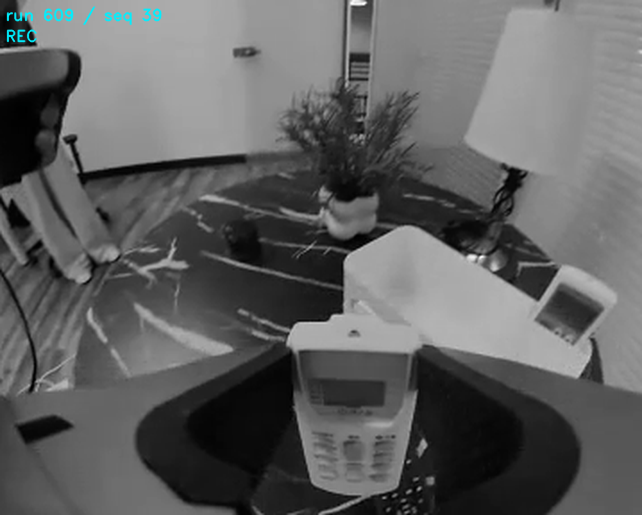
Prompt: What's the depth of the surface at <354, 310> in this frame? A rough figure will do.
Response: approx. 0.3m

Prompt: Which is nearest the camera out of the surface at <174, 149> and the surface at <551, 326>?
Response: the surface at <551, 326>

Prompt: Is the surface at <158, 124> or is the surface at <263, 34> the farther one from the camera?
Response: the surface at <158, 124>

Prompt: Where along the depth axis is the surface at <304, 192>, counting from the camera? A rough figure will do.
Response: approx. 0.6m

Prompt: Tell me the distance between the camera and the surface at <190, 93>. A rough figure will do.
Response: approx. 1.9m

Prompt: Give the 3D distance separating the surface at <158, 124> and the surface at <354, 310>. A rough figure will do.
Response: approx. 2.6m

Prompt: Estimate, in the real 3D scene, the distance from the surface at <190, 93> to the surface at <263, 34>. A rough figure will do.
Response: approx. 0.8m

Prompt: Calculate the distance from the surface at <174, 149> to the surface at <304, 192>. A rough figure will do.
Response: approx. 2.3m

